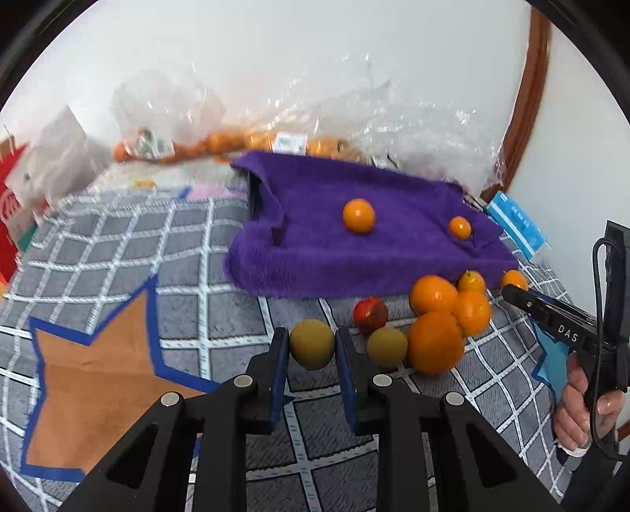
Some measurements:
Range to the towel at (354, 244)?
It's about 8.8 inches away.
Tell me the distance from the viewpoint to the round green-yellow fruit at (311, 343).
The camera is 4.2 inches from the round green-yellow fruit at (311, 343).
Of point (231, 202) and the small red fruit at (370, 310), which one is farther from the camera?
Point (231, 202), by depth.
